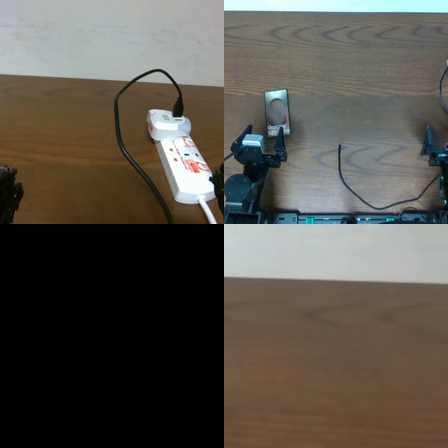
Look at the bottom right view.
- Work out how far the surface at [259, 409] is from the surface at [419, 238].
- 14.7 inches
- I need to know: is the surface at [336, 352] nearer the camera than the surface at [396, 298] is? Return a boolean.
- True
- Which is the far one, the surface at [359, 336] or the surface at [259, 409]?
- The surface at [359, 336]
- Determine whether the surface at [401, 438] or the surface at [419, 238] is closer to the camera.
- The surface at [401, 438]
- How much distance separates the camera from the surface at [403, 264]?
- 26.7 inches
